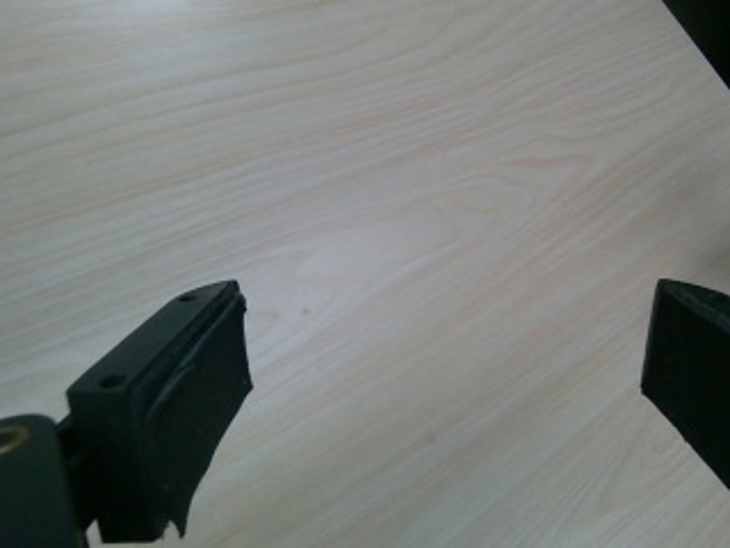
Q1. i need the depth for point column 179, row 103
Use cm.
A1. 26.3 centimetres

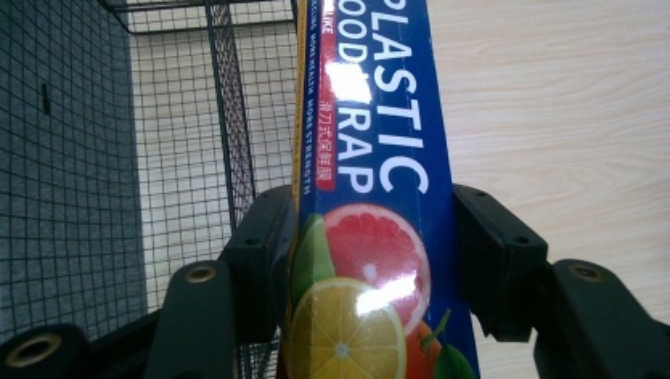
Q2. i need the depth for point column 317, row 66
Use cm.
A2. 10.7 centimetres

